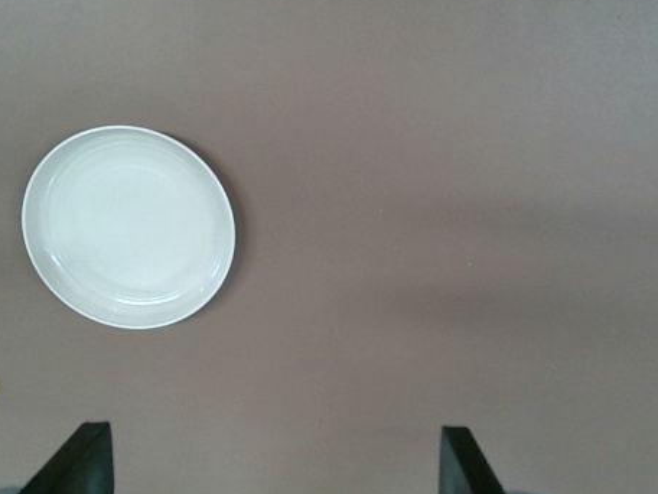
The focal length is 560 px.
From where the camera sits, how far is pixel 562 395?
0.615 metres

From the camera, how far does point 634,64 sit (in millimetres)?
514

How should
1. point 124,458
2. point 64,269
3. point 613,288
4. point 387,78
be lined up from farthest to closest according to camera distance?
point 124,458 > point 613,288 > point 64,269 > point 387,78

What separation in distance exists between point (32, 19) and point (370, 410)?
0.507 m

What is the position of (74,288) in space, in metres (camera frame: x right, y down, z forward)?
(-0.252, 0.041, 0.547)

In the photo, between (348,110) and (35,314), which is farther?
(35,314)

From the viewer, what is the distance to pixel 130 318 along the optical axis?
1.834ft

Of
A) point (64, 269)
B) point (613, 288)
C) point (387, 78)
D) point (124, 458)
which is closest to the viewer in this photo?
point (387, 78)

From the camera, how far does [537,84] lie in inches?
20.32

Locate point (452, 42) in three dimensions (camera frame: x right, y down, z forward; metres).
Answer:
(0.112, -0.185, 0.503)

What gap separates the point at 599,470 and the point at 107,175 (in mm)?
624

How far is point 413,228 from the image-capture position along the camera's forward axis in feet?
1.818

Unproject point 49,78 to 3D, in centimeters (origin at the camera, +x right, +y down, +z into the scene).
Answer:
(-25.5, -15.4, 49.8)

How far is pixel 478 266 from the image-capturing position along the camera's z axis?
0.568 m

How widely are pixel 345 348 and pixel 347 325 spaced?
0.026m

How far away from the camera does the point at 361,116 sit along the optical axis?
519 millimetres

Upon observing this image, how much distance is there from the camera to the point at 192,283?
1.822 ft

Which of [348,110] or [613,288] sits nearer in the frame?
[348,110]

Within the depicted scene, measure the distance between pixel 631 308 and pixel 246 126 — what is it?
437mm

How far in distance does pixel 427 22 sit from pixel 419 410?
1.309ft

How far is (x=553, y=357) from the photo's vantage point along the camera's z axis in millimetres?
601

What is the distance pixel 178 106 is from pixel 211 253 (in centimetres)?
14.3

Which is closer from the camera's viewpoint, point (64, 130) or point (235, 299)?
point (64, 130)
